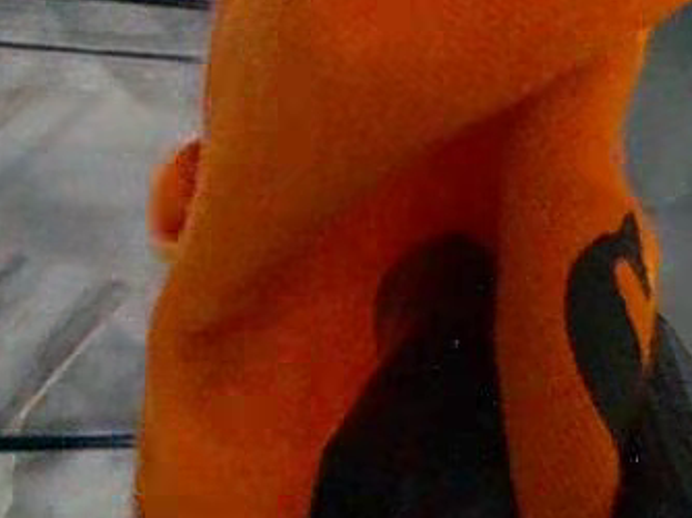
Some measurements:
| depth reading for pixel (193, 498) (cm) | 9.6 |
| lens-to-pixel (1, 96) distance (cm) | 114.3 |
| depth at pixel (262, 392) (cm) | 8.8 |
| camera depth of pixel (197, 309) (cm) | 8.5 |
